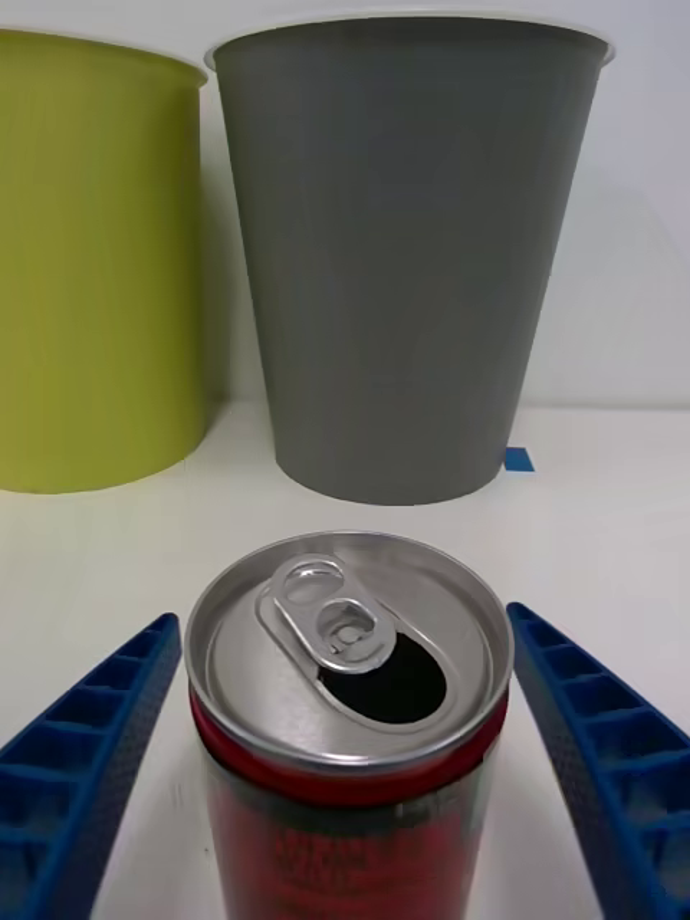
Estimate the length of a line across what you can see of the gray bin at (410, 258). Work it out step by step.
Real size ≈ 22.5 cm
Edges: (411, 17), (411, 503)
Size in the image = 503 - 17 = 486 px
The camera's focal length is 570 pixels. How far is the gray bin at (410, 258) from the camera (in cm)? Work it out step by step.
Distance from the camera = focal length · real size / size in the image = 570 · 22.5 / 486 = 26.4 cm
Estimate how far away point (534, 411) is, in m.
0.474
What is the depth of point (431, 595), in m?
0.101
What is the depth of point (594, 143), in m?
0.398
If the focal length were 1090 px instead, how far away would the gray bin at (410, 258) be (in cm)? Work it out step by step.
Distance from the camera = focal length · real size / size in the image = 1090 · 22.5 / 486 = 50.5 cm
